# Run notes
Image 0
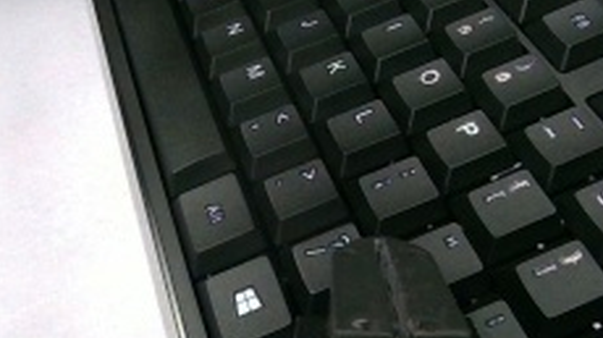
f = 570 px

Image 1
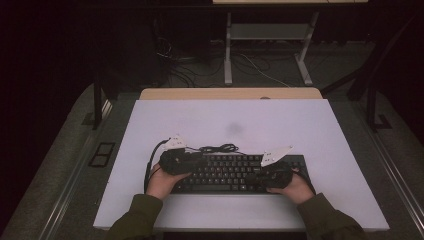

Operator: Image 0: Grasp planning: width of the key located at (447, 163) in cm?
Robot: 1.8cm
